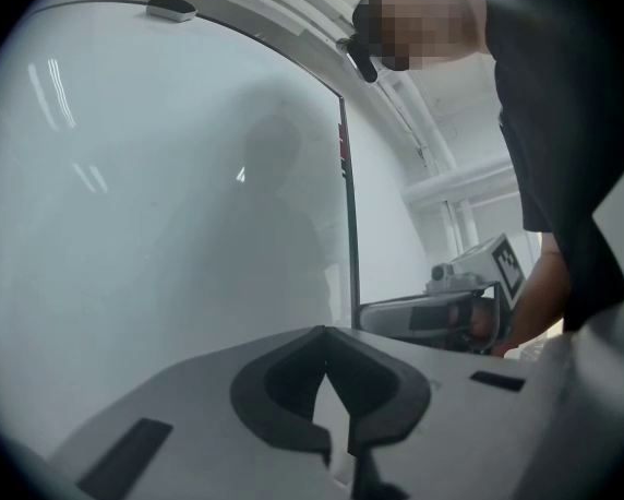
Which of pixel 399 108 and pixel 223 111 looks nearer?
pixel 223 111

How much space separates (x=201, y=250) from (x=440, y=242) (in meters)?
1.89

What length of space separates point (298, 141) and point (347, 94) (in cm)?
147.2

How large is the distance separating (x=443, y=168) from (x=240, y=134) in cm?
173.9

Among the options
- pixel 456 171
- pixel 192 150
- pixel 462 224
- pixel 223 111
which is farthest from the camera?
pixel 462 224

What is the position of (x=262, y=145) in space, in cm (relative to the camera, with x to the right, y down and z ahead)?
(-6.8, -13.8, 19.3)

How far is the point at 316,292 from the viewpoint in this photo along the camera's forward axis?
211 millimetres

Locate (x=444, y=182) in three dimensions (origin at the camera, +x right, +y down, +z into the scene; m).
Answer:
(1.028, -0.526, 0.999)

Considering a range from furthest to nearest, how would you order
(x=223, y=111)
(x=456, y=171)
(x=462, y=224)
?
(x=462, y=224)
(x=456, y=171)
(x=223, y=111)

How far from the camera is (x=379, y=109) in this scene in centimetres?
124.5

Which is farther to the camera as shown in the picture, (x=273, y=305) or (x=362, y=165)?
(x=362, y=165)

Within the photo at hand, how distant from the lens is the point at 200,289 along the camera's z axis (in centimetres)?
13.2

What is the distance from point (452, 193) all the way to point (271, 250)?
1522mm

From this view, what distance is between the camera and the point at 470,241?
106.8 cm

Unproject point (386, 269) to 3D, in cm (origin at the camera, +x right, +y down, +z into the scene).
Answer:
(42.7, 11.2, 88.4)

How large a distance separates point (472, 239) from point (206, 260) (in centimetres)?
173.9

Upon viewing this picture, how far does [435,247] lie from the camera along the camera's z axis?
1.43m

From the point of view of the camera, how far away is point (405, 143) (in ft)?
4.86

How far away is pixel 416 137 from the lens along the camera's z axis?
3.980ft

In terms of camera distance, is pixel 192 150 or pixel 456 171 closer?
pixel 192 150

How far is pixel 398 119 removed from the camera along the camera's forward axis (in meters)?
1.10

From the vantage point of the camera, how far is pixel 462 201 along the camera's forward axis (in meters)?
1.11

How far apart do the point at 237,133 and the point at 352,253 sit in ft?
0.79
